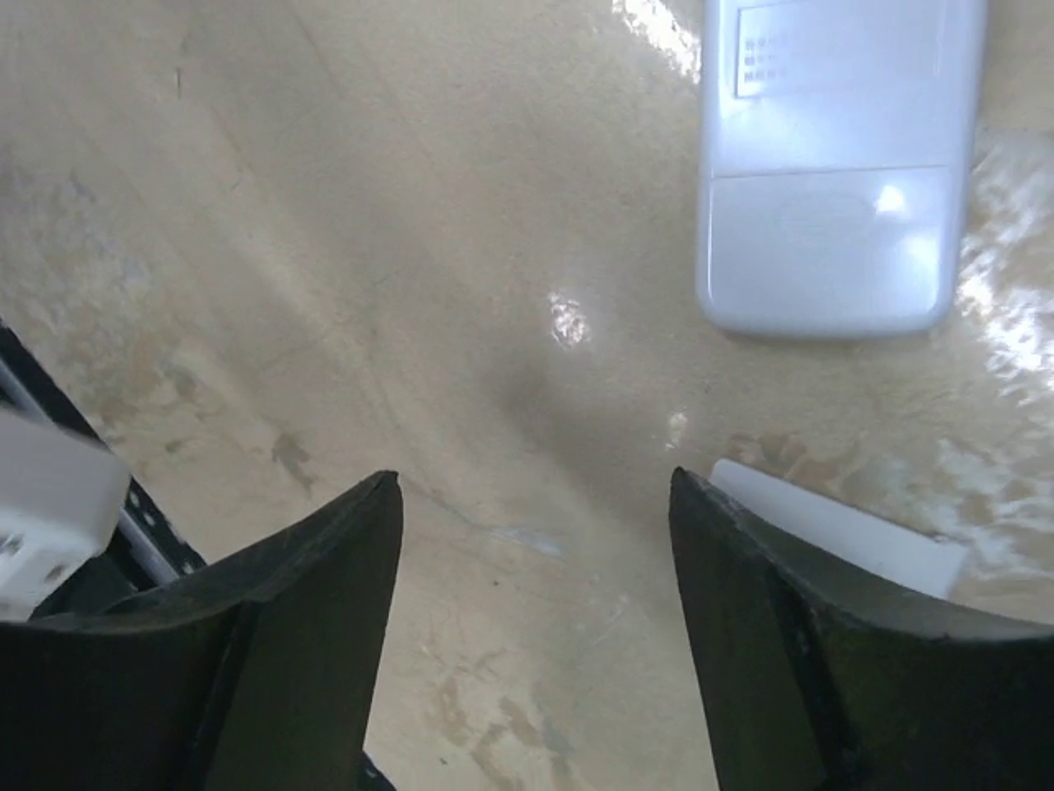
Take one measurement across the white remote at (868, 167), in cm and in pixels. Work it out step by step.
Physical span ≈ 5.2 cm
Edges: (701, 163), (968, 170)
Span in pixels = √((968 − 701)² + (170 − 163)²) = 267 px
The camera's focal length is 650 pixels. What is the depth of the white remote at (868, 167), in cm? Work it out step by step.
Distance = focal length × physical span ÷ span in pixels = 650 × 5.2 ÷ 267 = 12.7 cm
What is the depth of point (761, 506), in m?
0.170
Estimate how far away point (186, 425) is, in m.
0.248
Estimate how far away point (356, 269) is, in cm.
20.5
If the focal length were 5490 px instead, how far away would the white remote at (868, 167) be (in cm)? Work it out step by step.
Distance = focal length × physical span ÷ span in pixels = 5490 × 5.2 ÷ 267 = 106.9 cm
